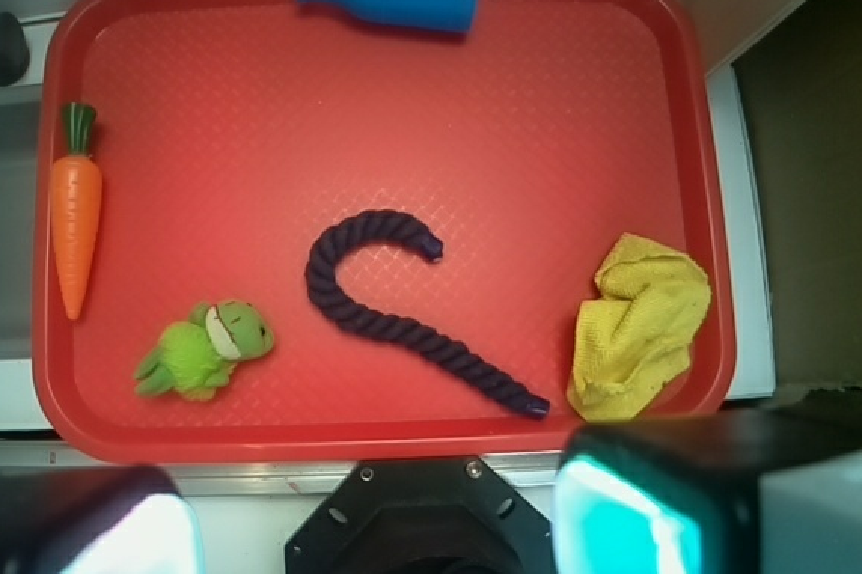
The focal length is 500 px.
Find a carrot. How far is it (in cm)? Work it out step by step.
Location: (76, 225)
Edge pixels: (50, 211), (100, 211)
Size in the image = 100 − 50 = 50 px
Actual size ≈ 2.9 cm
Distance from the camera = focal length × actual size ÷ size in the image = 500 × 2.9 ÷ 50 = 29.0 cm
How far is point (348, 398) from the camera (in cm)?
29.9
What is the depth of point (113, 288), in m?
0.30
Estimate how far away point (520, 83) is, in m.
0.32
